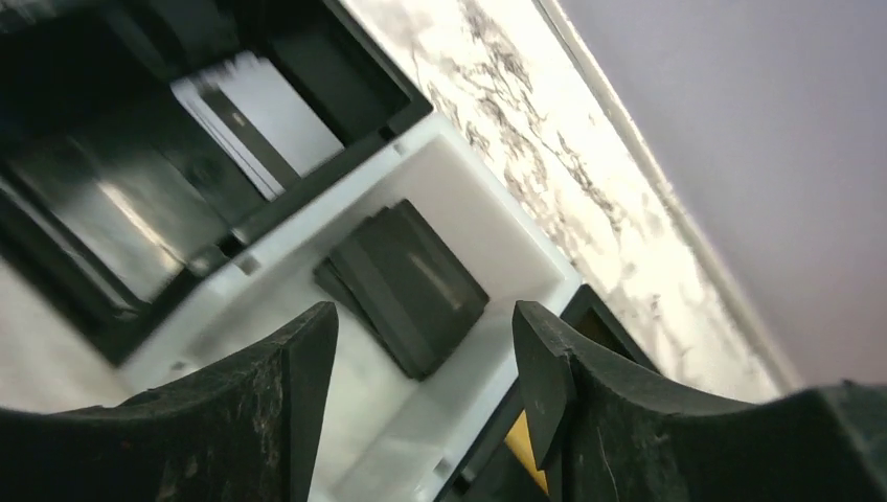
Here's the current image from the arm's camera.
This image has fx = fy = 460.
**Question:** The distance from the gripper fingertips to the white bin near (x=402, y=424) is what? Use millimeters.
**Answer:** 122 mm

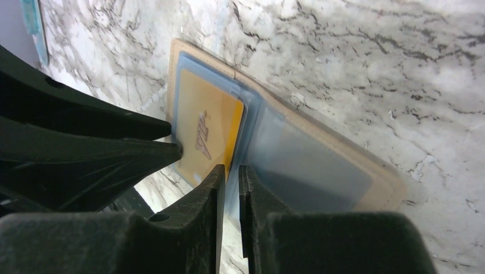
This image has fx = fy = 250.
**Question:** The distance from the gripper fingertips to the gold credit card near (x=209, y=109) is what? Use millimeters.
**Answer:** 41 mm

